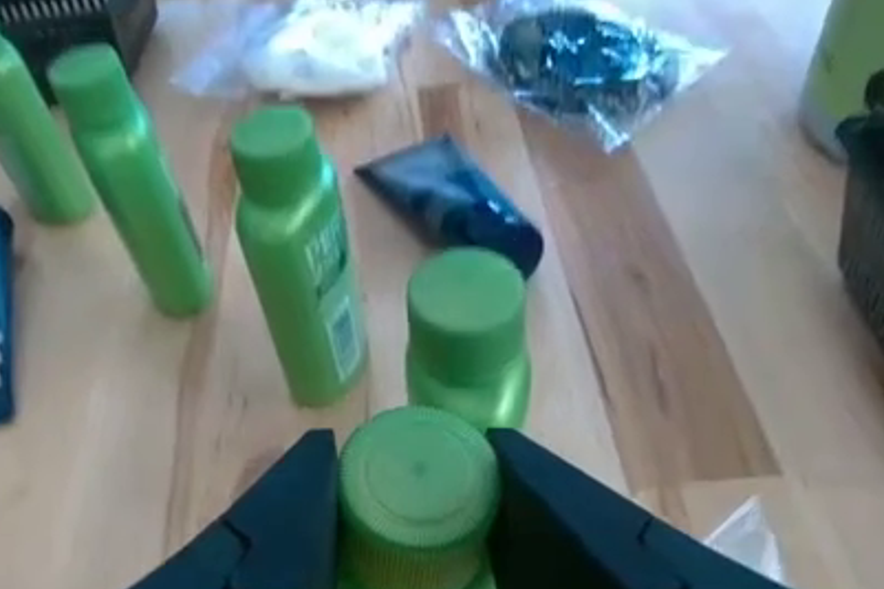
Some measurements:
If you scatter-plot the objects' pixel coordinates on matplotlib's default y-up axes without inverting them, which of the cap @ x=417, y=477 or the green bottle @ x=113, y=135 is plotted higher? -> the cap
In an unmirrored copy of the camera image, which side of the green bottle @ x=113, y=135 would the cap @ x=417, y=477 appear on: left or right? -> right
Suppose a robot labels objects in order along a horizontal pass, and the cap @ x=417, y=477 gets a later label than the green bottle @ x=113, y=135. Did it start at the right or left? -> left
